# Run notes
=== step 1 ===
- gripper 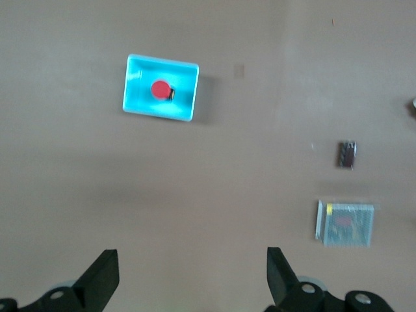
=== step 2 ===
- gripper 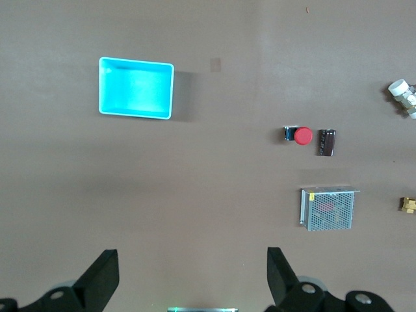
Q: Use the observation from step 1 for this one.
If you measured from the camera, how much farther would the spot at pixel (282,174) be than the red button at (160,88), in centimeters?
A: About 10.3 cm.
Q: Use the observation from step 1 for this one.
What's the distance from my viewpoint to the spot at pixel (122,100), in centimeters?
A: About 57.7 cm.
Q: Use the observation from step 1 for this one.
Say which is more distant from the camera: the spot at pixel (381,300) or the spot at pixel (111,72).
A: The spot at pixel (111,72).
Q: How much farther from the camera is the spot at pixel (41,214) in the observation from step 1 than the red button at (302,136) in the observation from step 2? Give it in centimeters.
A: 9.7 cm.
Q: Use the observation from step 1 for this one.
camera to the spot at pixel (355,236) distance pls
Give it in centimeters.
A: About 58.6 cm.
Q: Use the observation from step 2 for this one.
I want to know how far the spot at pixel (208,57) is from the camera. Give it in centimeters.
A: About 55.4 cm.
